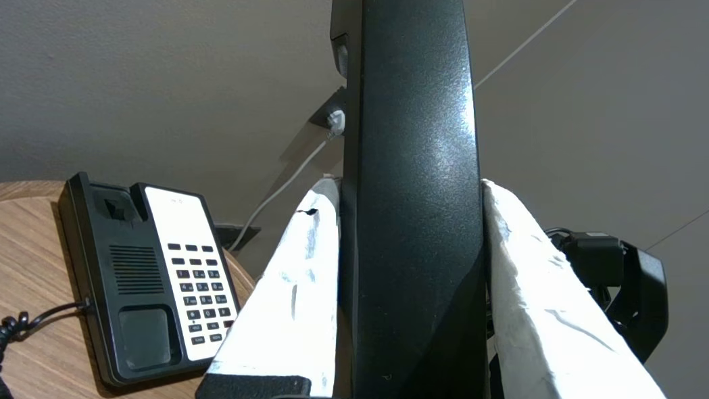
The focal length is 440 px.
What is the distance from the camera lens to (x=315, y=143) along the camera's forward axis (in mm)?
817

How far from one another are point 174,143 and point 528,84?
0.686 m

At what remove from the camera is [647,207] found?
0.765 m

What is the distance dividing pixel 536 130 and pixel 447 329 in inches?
34.82

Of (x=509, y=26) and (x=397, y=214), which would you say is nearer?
(x=397, y=214)

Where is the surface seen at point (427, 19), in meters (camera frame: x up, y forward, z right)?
(0.048, 0.119, 0.020)

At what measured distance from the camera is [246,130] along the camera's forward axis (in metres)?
0.691

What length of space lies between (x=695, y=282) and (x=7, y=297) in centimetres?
93.9

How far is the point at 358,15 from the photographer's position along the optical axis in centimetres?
12.1

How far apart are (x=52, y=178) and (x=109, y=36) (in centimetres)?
22.0

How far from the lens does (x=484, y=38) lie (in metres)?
0.828

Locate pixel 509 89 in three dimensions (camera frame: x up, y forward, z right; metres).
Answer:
(0.231, 0.922, 0.330)

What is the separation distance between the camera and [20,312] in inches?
14.53

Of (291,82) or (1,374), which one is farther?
(291,82)

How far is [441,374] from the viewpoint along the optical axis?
8.7 centimetres

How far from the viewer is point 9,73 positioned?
1.433 feet

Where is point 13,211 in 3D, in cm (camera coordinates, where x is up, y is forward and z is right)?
(-1.1, 42.3, -31.8)

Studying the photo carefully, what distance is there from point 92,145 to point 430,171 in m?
0.575

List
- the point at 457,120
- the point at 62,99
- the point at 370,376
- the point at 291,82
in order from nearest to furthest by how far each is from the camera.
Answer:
the point at 370,376, the point at 457,120, the point at 62,99, the point at 291,82

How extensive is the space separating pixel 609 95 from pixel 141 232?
81.7 cm

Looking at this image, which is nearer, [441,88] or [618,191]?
[441,88]

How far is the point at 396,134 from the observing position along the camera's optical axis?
4.13 inches

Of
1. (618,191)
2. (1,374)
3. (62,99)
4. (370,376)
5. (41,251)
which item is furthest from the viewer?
(618,191)
